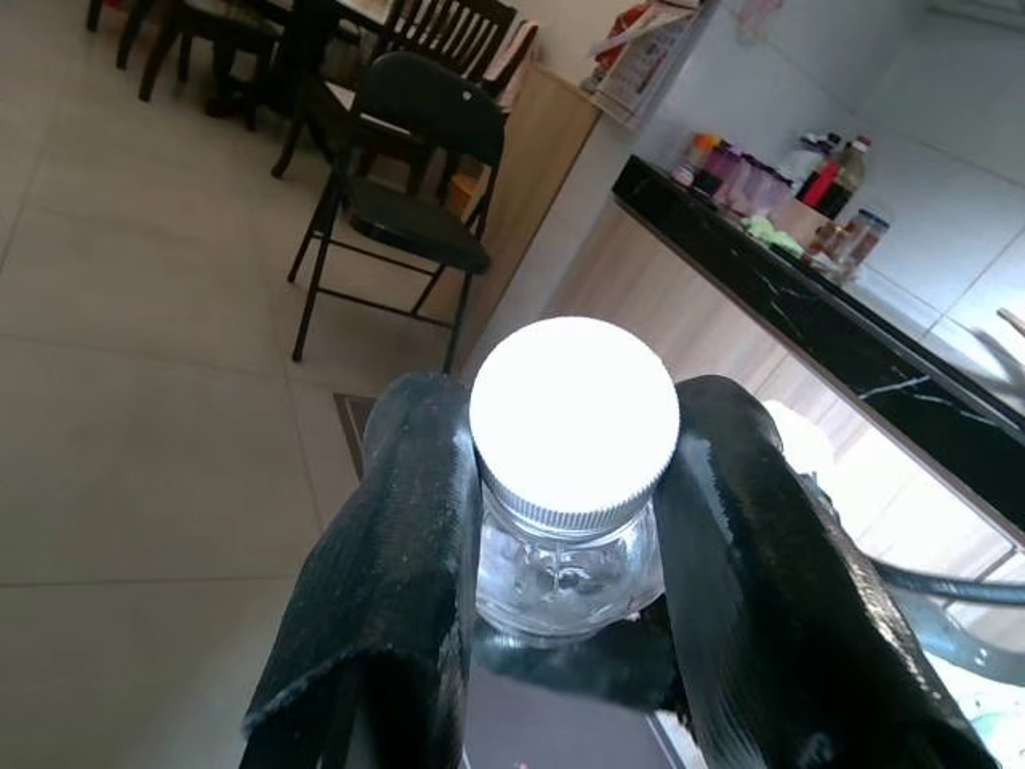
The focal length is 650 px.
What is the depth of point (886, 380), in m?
0.877
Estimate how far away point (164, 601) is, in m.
0.965
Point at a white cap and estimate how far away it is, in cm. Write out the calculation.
Location: (574, 409)
Edge pixels: (471, 426), (678, 426)
Apparent span = 678 − 471 = 207 px
Physical span ≈ 2.6 cm
Depth = focal length × physical span ÷ apparent span = 650 × 2.6 ÷ 207 = 8.2 cm
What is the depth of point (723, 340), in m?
1.107
